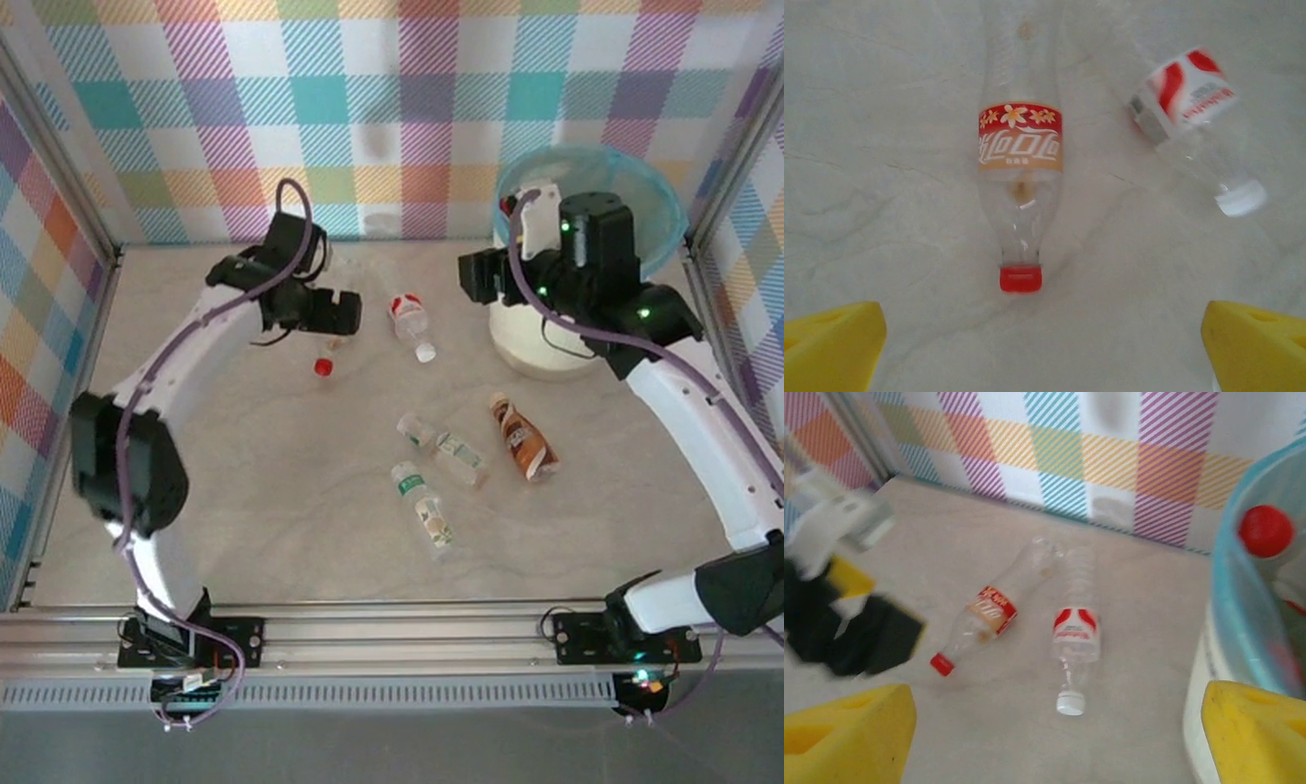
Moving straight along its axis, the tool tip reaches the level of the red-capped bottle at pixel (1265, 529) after 0.134 metres.
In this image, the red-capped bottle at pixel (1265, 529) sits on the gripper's right.
